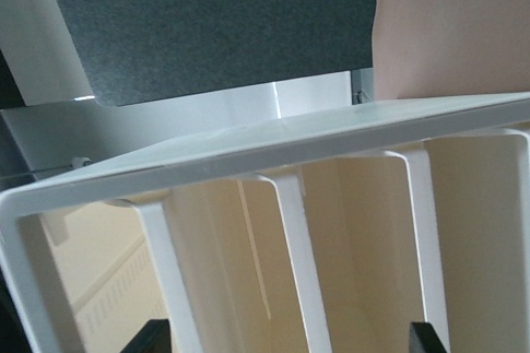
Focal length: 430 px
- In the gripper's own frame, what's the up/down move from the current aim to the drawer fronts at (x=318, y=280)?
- 0.8cm up
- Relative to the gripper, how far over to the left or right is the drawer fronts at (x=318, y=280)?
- 1.2cm to the right
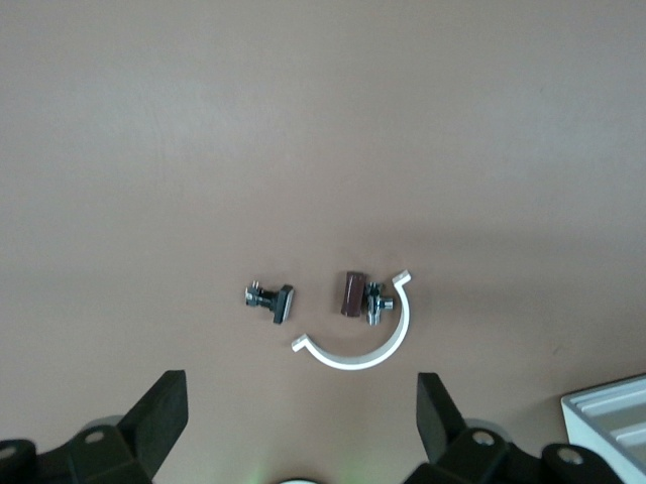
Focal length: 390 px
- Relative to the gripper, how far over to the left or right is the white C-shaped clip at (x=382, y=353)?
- 9.1cm to the right
